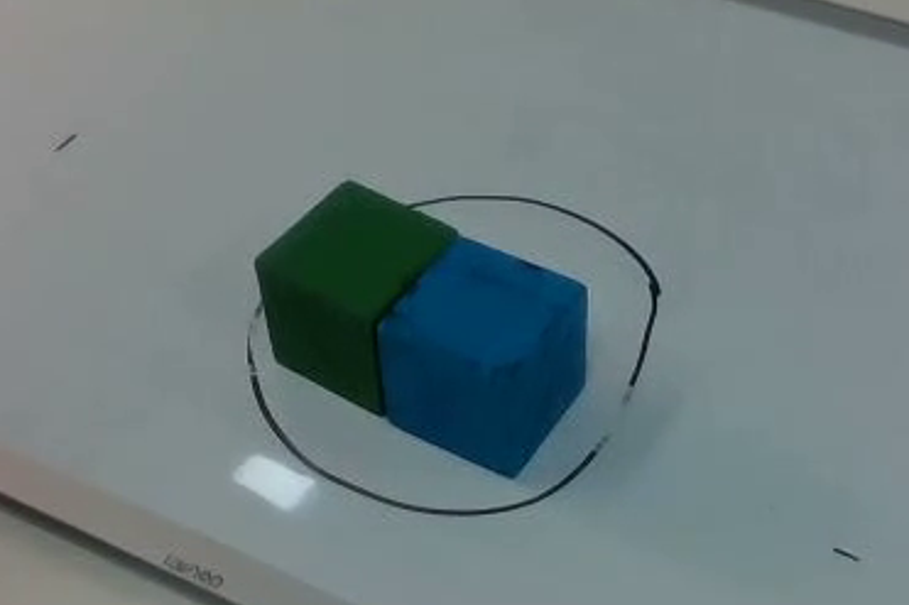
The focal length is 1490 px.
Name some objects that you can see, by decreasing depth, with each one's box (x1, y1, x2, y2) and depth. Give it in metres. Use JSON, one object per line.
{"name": "green cube", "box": [255, 181, 456, 414], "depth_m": 0.479}
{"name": "blue cube", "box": [377, 238, 588, 478], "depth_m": 0.454}

